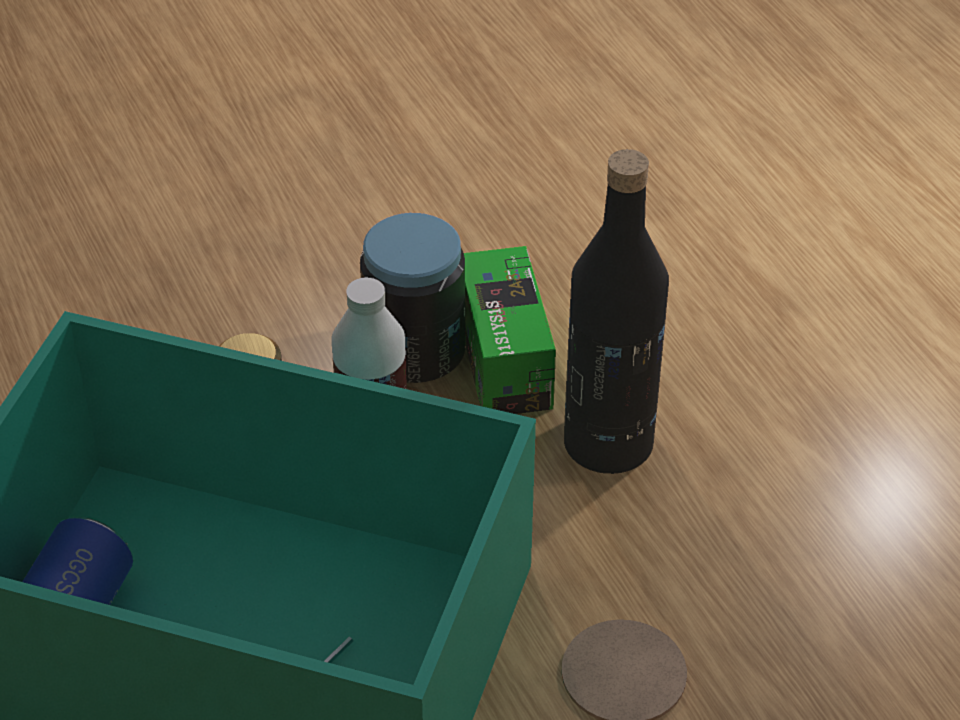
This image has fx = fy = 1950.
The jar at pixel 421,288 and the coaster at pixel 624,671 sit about 0.4 m from each other.
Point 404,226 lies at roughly 1.6 m from the camera.
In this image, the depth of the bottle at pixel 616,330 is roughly 1.5 m.
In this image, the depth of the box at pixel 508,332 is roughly 1.6 m.
